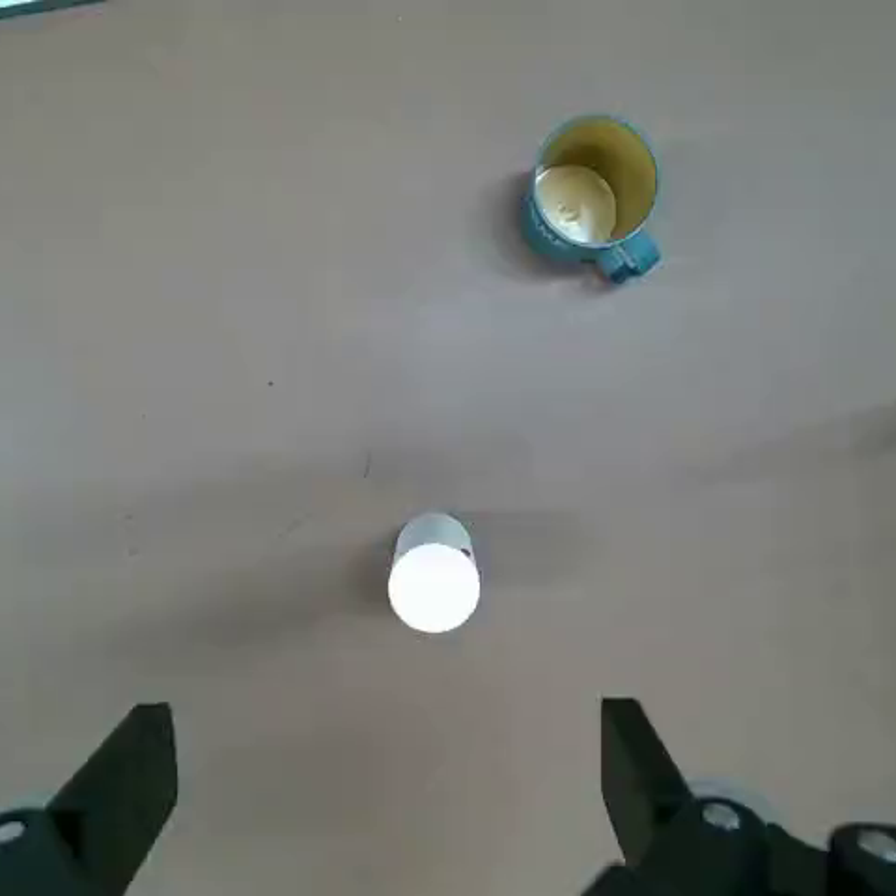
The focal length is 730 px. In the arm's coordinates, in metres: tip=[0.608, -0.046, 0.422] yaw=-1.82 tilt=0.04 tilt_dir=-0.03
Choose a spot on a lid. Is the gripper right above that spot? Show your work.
Lid: at (432, 574)
Spot straight below the gripper: (429, 482)
Error right in the image ≈ 0.003 m
Error up in the image ≈ -0.041 m
Image right, in the arm's axes = (cos(yaw), sin(yaw)) = (cos(-1.82), sin(-1.82)) = (-0.247, -0.969)
Image up, in the arm's axes = (-sin(yaw), cos(yaw)) = (0.969, -0.247)
Move = error right · image right + error up · image up = 0.003 · (-0.247, -0.969) + (-0.041) · (0.969, -0.247) = (-0.040, 0.007) m
Goal = tip + move = (0.608, -0.046) + (-0.040, 0.007) = (0.568, -0.039) m
Length of the move = √((-0.040)² + 0.007²) = 0.041 m
Lined up (within 0.02 m)? 0.041 ≥ 0.02, so no
